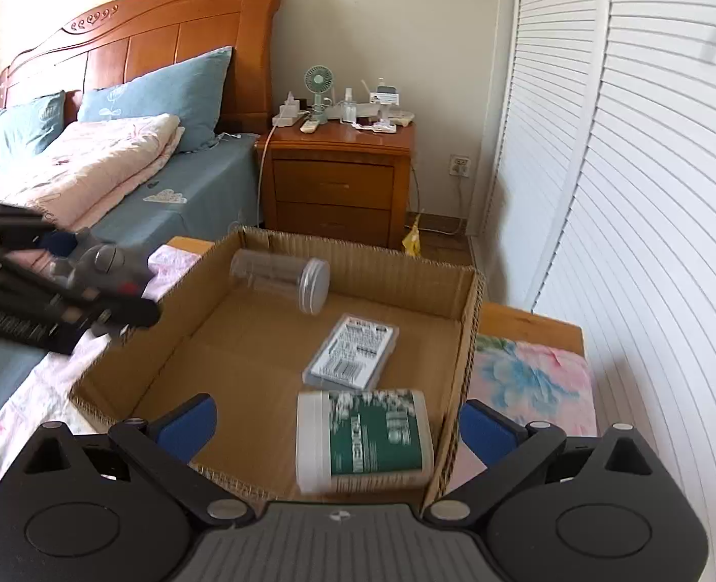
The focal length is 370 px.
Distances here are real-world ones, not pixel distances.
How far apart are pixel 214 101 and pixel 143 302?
3.787ft

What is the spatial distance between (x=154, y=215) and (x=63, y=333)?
29.59 inches

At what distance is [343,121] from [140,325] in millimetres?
1203

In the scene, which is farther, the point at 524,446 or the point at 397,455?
the point at 397,455

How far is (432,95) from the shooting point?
125.7cm

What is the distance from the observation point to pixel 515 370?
1.076 feet

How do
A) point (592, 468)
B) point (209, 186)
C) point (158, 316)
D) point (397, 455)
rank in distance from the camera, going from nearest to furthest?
point (592, 468)
point (158, 316)
point (397, 455)
point (209, 186)

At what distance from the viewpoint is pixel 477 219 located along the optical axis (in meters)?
1.505

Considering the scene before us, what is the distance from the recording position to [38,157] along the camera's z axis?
82.8cm

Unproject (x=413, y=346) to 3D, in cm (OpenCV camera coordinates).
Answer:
(5.0, 4.9, 33.6)

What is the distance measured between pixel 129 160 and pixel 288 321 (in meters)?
0.810

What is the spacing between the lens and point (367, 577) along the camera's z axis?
40 mm

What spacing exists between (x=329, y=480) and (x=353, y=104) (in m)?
1.217

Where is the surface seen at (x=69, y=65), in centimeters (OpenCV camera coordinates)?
(-128.0, -106.1, 110.6)

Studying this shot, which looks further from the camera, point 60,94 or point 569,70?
point 60,94

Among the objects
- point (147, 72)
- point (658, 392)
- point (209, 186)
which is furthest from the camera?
point (147, 72)

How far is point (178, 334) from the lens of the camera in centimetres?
31.6

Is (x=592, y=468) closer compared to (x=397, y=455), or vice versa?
(x=592, y=468)

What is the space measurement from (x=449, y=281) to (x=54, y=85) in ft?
6.469

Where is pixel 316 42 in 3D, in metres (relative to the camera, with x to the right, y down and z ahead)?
(-0.140, -0.910, 1.165)

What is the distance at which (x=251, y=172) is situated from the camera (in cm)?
110.7

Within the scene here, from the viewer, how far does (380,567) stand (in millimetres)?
42

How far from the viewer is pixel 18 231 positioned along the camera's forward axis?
0.153 m
